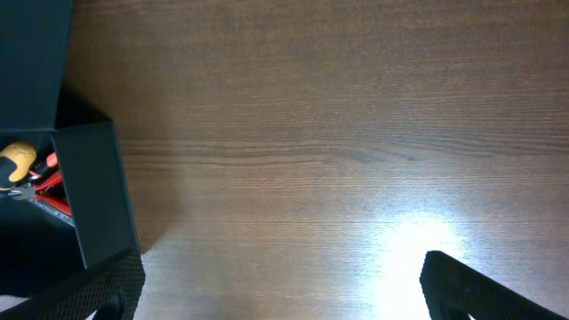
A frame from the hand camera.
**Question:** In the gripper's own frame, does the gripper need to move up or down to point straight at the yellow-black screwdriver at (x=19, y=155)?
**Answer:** Down.

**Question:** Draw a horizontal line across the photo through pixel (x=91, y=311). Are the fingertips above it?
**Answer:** Yes.

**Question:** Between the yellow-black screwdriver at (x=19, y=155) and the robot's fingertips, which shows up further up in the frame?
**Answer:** The yellow-black screwdriver at (x=19, y=155).

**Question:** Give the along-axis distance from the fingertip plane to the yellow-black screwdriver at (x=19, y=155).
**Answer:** 22.2cm.

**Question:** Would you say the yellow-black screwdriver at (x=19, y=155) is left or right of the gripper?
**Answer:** Left.

